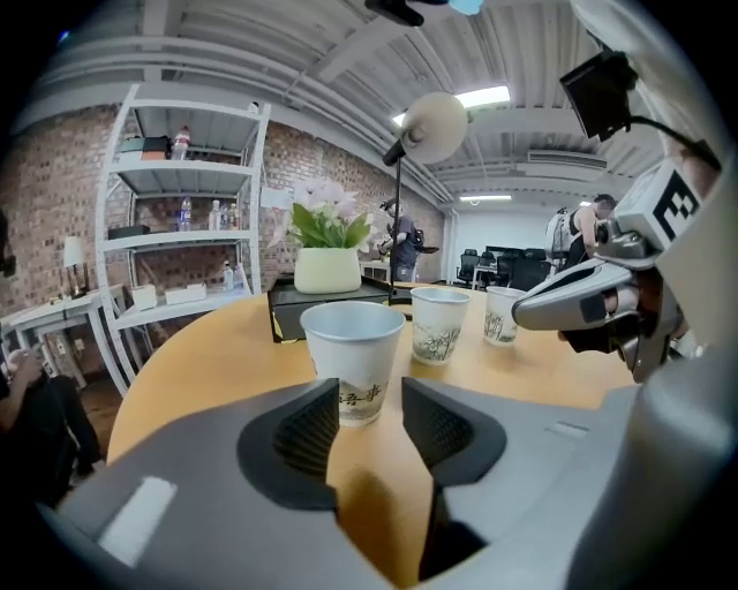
**Question:** Checking: how far is the surface at 480,174 from my camera right now? (Unit: feet) Return JSON.
**Answer:** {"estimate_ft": 8.9}

**Question:** Compare the depth of the surface at 479,236 and the surface at 333,141. Which is farther? Return JSON.
**Answer:** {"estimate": "surface at 479,236"}

**Question:** Depth check: is the surface at 378,423 in front of the surface at 416,174 from the camera's point of view? Return JSON.
**Answer:** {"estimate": true}

**Question:** How far does the camera sit from the surface at 226,317? (Unit: feet) Return JSON.
**Answer:** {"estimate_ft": 1.1}

**Question:** From the camera, how far is the surface at 288,371? (Unit: feet) Return JSON.
**Answer:** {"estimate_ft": 0.6}

